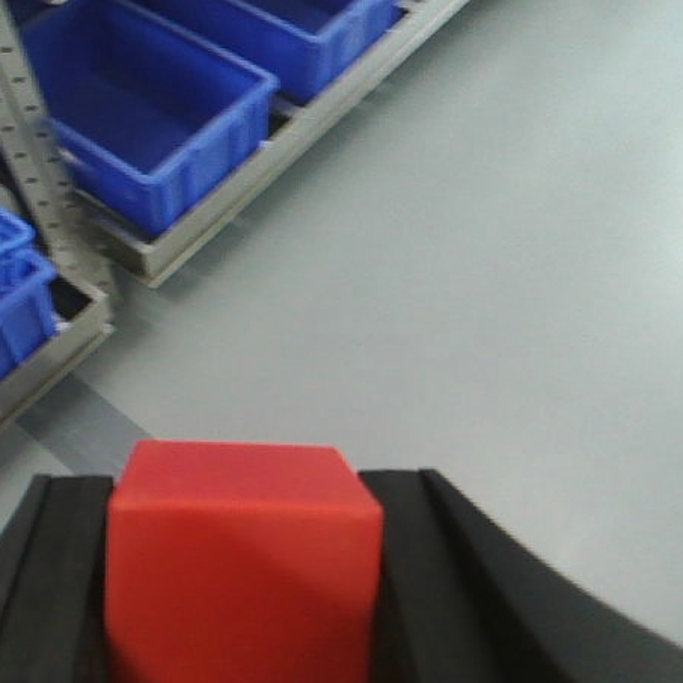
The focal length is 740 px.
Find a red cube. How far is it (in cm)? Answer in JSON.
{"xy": [243, 548], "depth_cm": 9.3}
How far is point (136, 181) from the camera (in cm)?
120.7
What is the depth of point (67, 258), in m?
1.212
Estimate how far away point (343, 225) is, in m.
1.597
